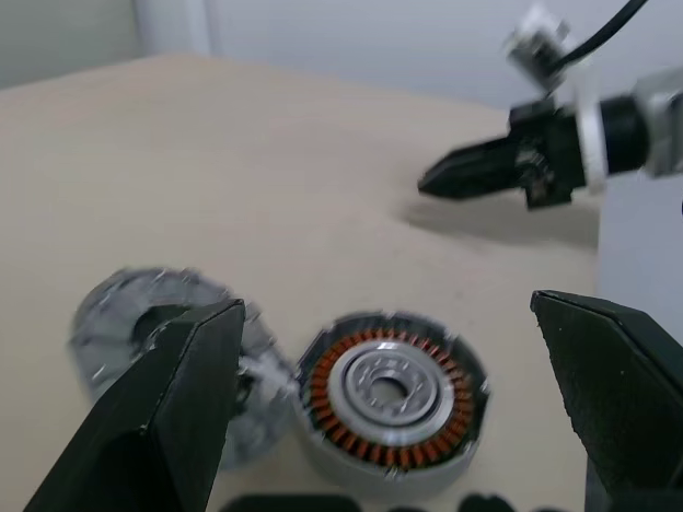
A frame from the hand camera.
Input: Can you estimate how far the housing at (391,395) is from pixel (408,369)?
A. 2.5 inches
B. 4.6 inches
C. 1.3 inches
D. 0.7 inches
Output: D
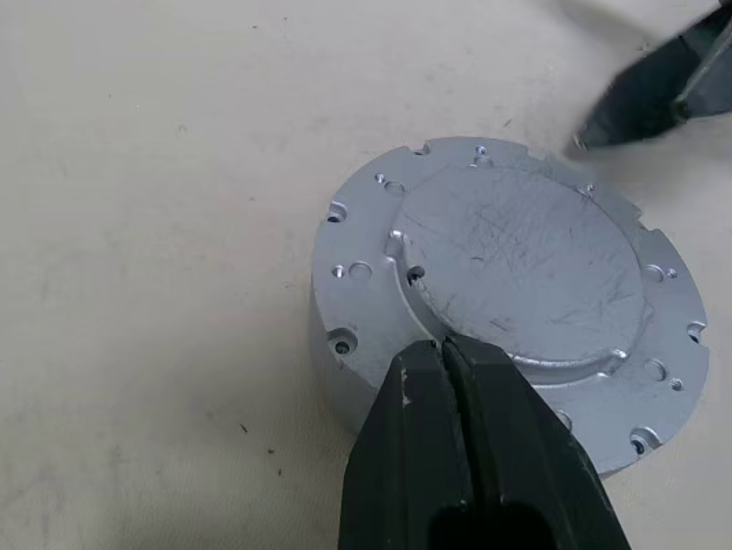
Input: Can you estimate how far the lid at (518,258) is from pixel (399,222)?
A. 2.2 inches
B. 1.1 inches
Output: B
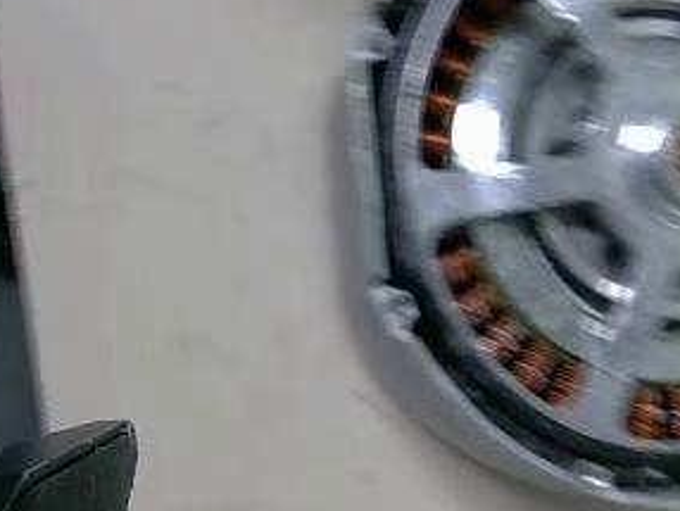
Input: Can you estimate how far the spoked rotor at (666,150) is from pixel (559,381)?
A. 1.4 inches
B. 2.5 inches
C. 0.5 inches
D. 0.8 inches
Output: A
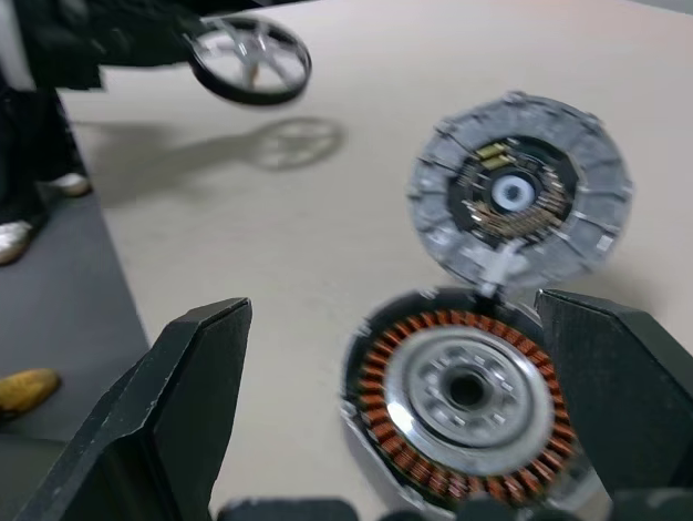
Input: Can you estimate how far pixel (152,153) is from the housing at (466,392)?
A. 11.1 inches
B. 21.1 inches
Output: A
